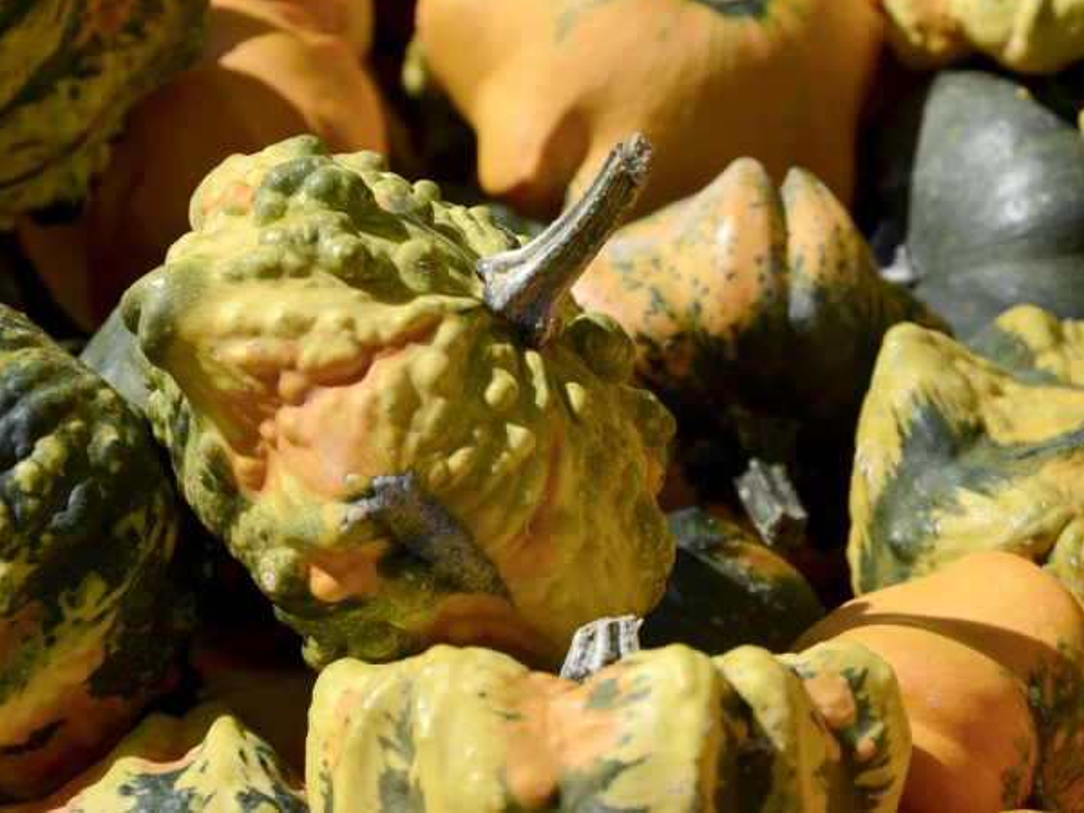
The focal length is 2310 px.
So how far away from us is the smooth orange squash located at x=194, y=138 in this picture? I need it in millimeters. 540
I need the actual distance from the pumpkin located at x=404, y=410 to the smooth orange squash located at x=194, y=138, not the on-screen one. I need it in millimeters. 185
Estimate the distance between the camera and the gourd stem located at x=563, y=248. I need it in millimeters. 396
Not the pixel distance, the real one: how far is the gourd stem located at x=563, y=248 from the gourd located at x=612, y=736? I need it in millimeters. 91
